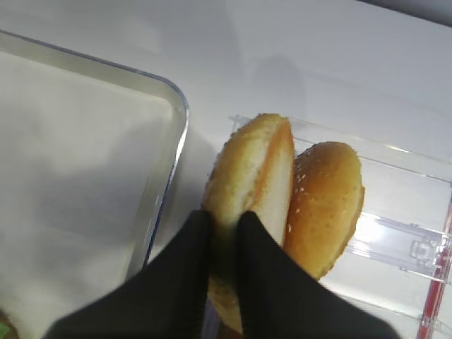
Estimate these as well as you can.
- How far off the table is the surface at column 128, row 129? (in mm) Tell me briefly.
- It's 0 mm up.
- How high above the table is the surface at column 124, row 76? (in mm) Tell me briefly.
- It's 17 mm up.
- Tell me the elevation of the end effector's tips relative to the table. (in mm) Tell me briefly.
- The tips are 156 mm up.
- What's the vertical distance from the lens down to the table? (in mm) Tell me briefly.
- The camera is at 280 mm.
